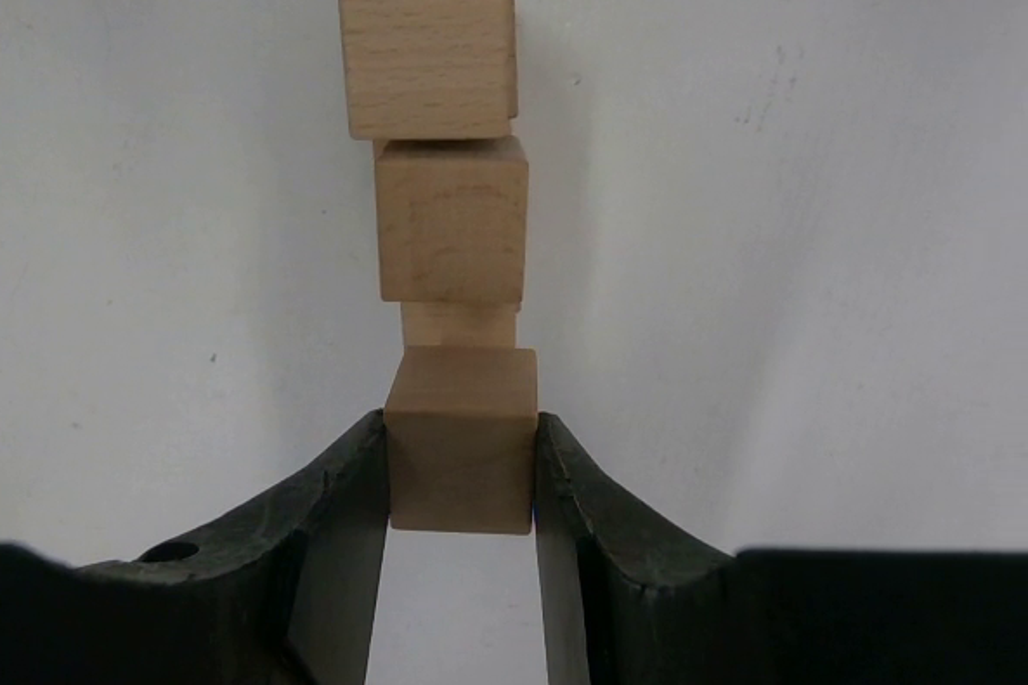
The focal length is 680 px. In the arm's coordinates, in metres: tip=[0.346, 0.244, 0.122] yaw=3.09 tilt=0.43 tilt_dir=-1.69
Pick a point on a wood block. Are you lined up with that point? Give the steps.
Wood block: pixel (429, 25)
Spot straight below the gripper: (462, 426)
Offset right in the picture ≈ -0.004 m
Offset up in the picture ≈ 0.080 m
Picture right, in the arm's axes = (cos(yaw), sin(yaw)) = (cos(3.09), sin(3.09)) = (-0.999, 0.052)
Picture up, in the arm's axes = (-sin(yaw), cos(yaw)) = (-0.052, -0.999)
Move = offset right * picture right + offset up * picture up = -0.004 * (-0.999, 0.052) + 0.080 * (-0.052, -0.999) = (0.000, -0.080) m
New position = tip + move = (0.346, 0.244) + (0.000, -0.080) = (0.346, 0.164) m
Length of the move = sqrt(0.000^2 + (-0.080)^2) = 0.080 m
Lined up (within 0.02 m)? 0.080 >= 0.02, so no
